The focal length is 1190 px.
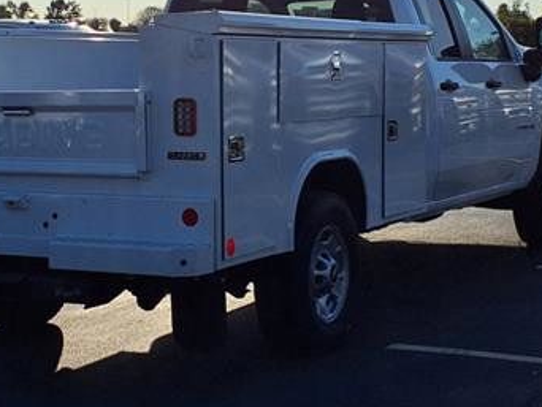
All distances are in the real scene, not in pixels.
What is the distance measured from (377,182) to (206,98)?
195cm

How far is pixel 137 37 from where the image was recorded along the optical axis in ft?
19.7

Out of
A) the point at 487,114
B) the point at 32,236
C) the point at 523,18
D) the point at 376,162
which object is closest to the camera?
the point at 32,236

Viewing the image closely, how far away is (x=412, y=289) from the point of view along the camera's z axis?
28.7 feet

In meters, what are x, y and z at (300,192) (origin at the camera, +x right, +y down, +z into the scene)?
(0.15, -0.06, 6.31)

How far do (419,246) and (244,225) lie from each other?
518 cm

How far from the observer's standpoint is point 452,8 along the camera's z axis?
8.71 metres

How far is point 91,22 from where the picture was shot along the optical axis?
1080 cm

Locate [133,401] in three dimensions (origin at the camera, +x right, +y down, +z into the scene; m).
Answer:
(-0.69, 1.00, 6.04)

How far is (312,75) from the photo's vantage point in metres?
6.32

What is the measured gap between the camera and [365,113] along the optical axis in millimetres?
6910

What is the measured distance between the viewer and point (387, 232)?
11.6 meters

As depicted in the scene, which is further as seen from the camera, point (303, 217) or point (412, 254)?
point (412, 254)

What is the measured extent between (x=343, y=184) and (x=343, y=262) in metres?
0.45

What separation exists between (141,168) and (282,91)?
0.86 metres

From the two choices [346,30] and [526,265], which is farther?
[526,265]

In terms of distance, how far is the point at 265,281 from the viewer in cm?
639

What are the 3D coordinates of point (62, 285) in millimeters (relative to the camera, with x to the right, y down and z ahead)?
(-1050, 417, 5964)

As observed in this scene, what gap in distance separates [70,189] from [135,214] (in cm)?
42

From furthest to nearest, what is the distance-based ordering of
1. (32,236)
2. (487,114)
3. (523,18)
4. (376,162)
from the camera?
(523,18), (487,114), (376,162), (32,236)

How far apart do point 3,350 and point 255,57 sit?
251cm

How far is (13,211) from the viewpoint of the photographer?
19.7 feet

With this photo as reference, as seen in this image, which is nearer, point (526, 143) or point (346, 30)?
point (346, 30)
